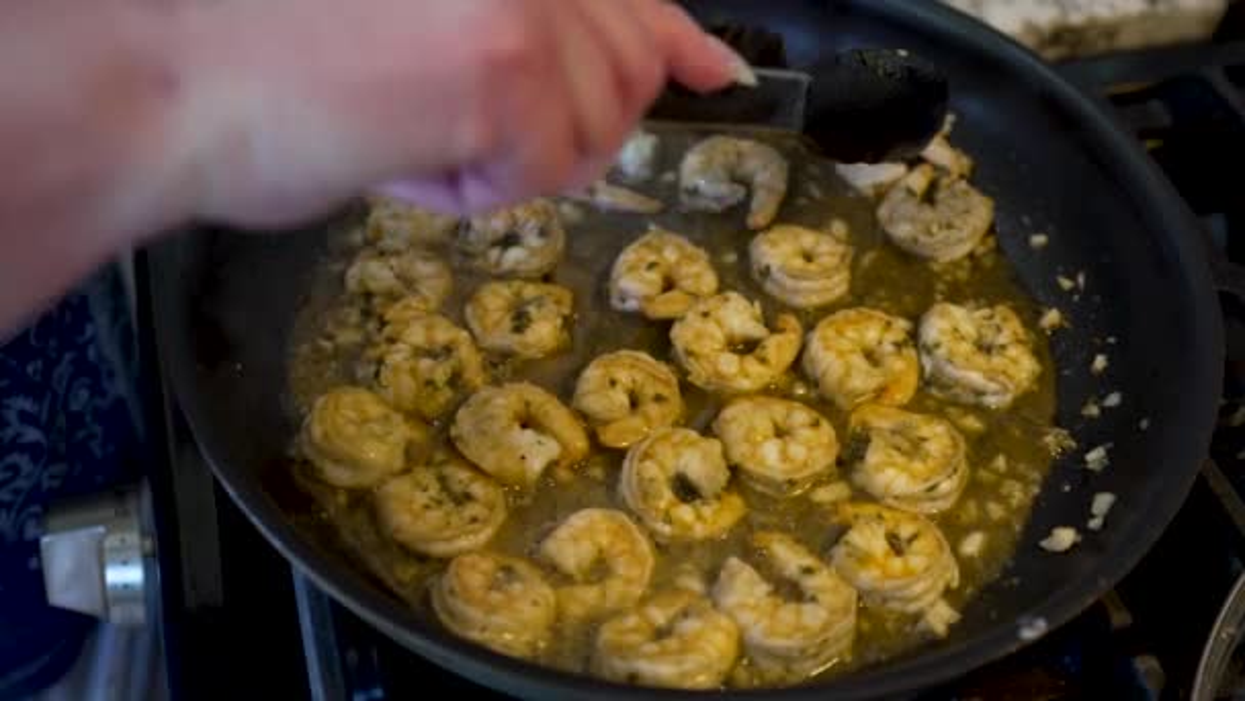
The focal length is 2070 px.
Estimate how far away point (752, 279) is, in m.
0.765
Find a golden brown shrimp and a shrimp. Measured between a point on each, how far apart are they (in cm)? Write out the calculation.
Golden brown shrimp: at (668, 644), depth: about 63.4 cm
Shrimp: at (791, 615), depth: about 64.4 cm
Offset in the image plane: about 3.9 cm
Depth offset = 64.4 - 63.4 = 1.0 cm
Total distance = sqrt(offset in the image plane^2 + depth offset^2) = sqrt(3.9^2 + 1.0^2) = 4.0 cm
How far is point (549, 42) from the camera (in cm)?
53.0
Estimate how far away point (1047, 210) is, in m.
0.791
